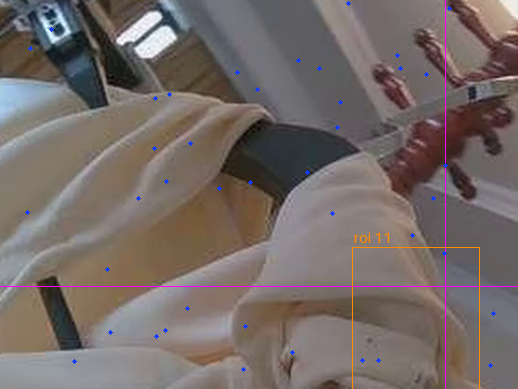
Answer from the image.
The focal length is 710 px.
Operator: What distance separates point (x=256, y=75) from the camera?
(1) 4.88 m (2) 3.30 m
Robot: 1
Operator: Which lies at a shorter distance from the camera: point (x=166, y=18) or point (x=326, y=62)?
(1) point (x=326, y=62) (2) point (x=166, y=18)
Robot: 1
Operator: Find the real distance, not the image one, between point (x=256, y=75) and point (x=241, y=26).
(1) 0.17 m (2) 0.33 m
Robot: 2
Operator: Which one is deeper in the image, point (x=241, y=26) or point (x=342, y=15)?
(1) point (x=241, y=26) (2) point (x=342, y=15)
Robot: 1
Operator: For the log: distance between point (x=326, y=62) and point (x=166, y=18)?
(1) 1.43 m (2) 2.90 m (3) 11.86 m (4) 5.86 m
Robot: 1
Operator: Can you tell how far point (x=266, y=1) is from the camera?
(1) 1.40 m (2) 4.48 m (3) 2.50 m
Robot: 2
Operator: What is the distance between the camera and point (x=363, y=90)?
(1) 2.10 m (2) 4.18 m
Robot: 2
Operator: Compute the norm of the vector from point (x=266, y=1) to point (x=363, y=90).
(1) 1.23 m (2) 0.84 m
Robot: 2
